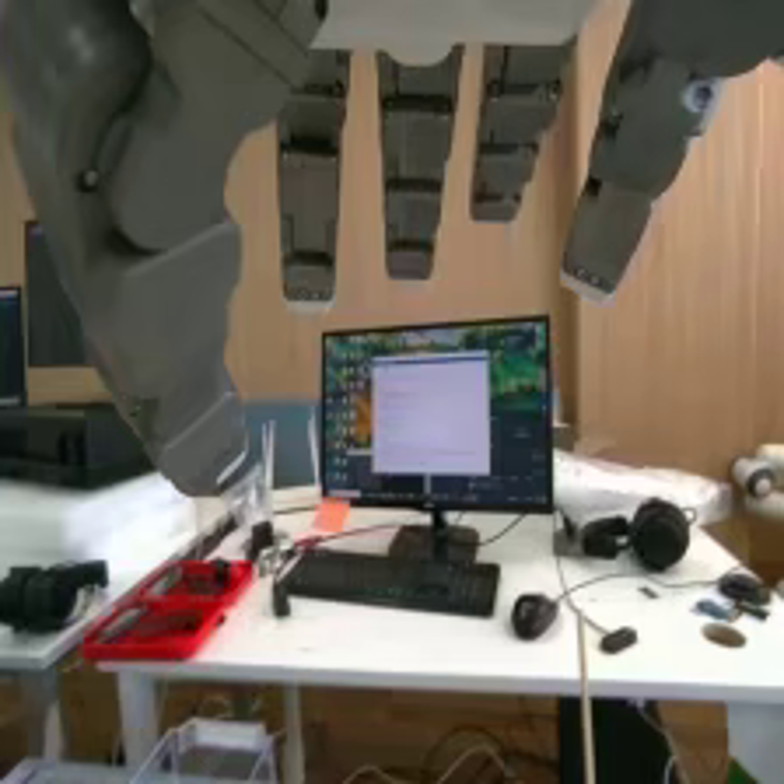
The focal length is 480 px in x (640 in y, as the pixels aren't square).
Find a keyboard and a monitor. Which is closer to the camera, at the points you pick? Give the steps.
Keyboard: at (383, 582), depth ≈ 94.5 cm
Monitor: at (446, 418), depth ≈ 106.9 cm
Depths: 94.5 < 106.9
Closer: keyboard
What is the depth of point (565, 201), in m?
2.56
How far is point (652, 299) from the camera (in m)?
2.40
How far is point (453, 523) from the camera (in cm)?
121.8
